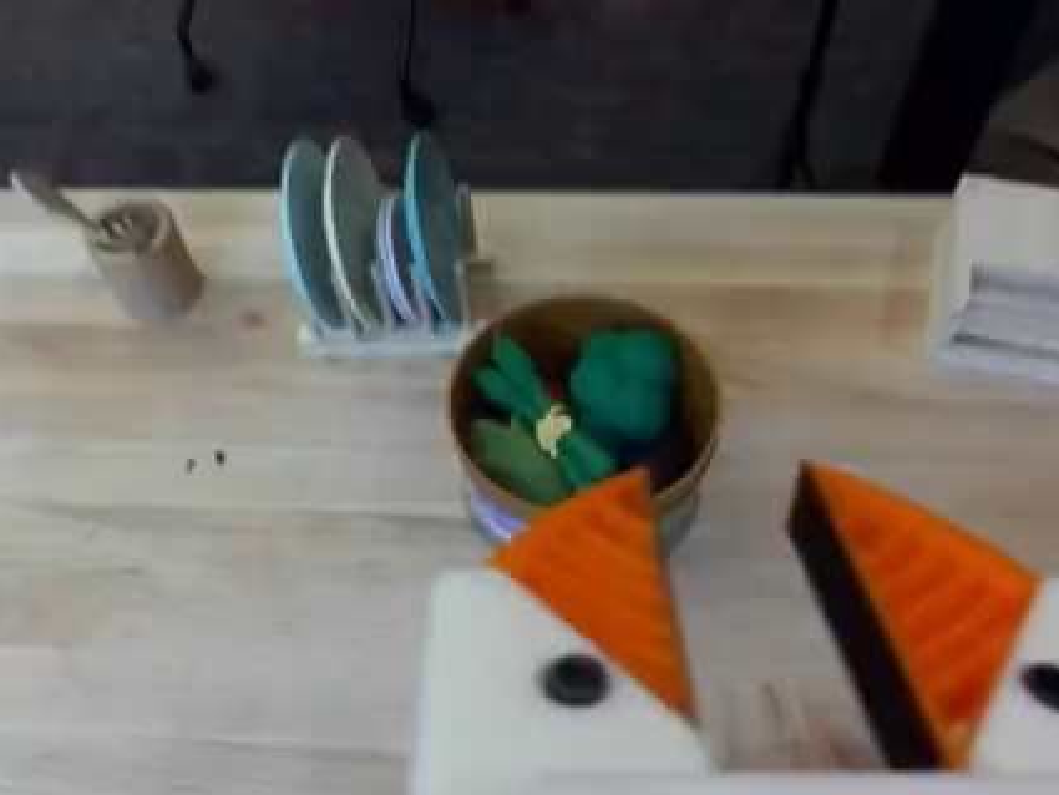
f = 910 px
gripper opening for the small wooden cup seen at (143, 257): 5.7 centimetres.
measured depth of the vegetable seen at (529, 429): 49.2 centimetres.
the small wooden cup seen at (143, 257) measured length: 8.1 centimetres.
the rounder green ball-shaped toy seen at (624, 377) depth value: 46.4 centimetres.
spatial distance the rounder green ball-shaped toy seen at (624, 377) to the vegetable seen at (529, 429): 6.1 centimetres.
